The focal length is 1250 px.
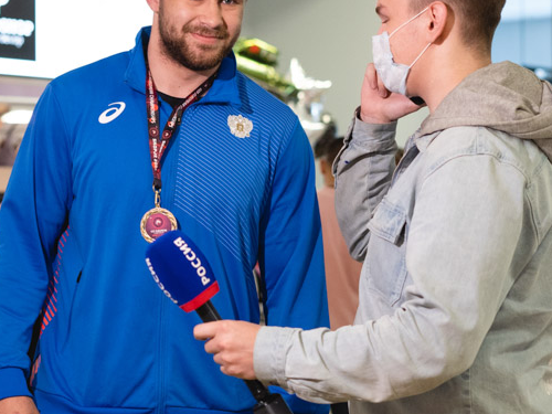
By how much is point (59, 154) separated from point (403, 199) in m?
0.78

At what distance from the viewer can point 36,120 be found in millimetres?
2402

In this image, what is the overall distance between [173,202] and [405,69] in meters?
0.55

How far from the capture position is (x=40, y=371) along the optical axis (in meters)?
2.34

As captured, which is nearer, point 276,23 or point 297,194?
point 297,194

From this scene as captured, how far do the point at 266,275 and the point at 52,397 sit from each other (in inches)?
18.7

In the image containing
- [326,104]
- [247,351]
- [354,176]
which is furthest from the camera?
[326,104]

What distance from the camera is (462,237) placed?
5.68ft

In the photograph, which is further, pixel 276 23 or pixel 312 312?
pixel 276 23

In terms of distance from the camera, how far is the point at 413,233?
1775mm

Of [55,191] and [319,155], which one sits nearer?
[55,191]

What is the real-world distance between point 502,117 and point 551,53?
60.8 feet

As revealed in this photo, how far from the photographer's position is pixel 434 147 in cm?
185

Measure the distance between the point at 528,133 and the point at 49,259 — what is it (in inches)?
39.0

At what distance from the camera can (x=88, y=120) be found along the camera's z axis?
93.0 inches

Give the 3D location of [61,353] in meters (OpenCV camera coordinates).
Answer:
(-0.40, 0.27, 2.31)

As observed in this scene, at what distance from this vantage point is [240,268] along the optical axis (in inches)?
91.6

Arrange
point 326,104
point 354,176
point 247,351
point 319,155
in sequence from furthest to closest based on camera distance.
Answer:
1. point 326,104
2. point 319,155
3. point 354,176
4. point 247,351

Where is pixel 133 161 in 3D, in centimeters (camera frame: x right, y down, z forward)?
(-27, -8, 233)

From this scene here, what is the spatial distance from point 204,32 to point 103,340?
0.61 meters

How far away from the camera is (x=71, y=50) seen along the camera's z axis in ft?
27.9

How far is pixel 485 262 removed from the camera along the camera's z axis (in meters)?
1.73

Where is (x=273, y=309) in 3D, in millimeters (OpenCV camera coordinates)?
(-5, 198, 2413)
